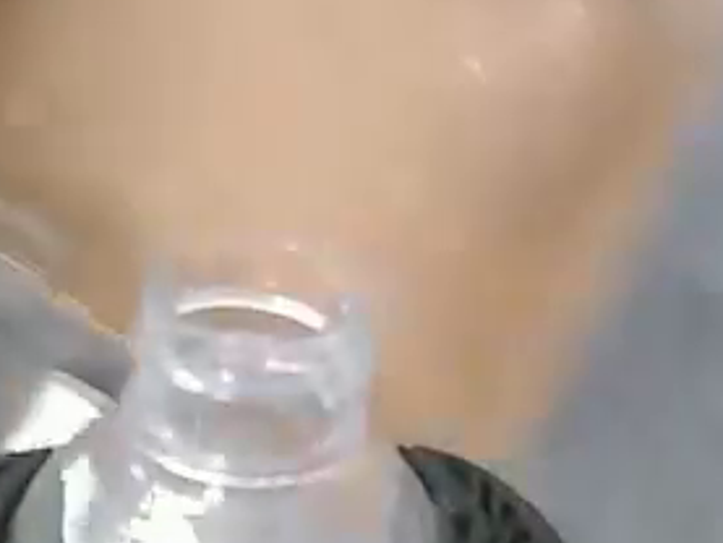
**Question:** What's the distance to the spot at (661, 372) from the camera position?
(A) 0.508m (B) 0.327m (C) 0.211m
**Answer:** B

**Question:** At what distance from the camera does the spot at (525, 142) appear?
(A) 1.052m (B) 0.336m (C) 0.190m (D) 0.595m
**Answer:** B

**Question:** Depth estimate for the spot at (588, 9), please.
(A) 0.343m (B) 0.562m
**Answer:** A

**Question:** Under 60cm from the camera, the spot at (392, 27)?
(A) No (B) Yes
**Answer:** B

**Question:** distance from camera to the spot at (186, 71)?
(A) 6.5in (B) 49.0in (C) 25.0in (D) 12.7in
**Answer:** D

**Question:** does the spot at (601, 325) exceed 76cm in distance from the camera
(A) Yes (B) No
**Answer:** B

